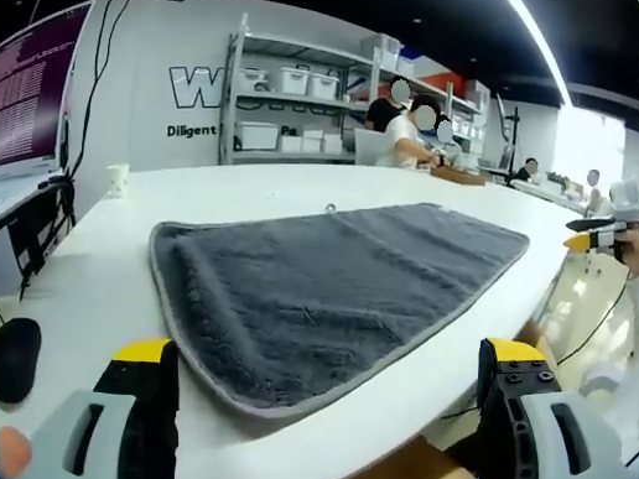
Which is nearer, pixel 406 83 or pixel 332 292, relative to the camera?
pixel 332 292

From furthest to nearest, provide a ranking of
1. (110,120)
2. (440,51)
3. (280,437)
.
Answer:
(440,51), (110,120), (280,437)

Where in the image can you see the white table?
(97, 291)

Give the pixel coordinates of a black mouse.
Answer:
(13, 359)

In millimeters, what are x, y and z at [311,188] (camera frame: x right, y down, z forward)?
(-24, -149, 762)

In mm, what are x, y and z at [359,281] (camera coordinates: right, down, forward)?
(45, 48, 291)

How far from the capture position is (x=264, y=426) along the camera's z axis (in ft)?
0.433

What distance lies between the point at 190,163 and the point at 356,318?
2.739 m

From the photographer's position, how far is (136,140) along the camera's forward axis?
1991 mm

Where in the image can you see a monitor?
(10, 93)

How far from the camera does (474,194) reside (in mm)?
1031

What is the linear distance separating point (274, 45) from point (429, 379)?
269.7 centimetres

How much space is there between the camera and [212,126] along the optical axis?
94.82 inches

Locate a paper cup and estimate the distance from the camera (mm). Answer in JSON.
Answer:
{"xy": [114, 180], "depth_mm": 519}

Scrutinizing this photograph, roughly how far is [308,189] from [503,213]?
0.673 metres

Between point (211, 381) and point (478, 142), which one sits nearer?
point (211, 381)

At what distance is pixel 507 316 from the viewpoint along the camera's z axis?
24.4cm

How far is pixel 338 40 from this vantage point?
2.657 meters

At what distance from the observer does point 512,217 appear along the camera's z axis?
713 mm

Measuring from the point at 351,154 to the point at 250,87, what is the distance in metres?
1.373

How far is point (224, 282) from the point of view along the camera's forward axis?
0.262 m

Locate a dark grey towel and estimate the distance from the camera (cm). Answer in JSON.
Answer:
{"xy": [320, 281], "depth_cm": 28.5}
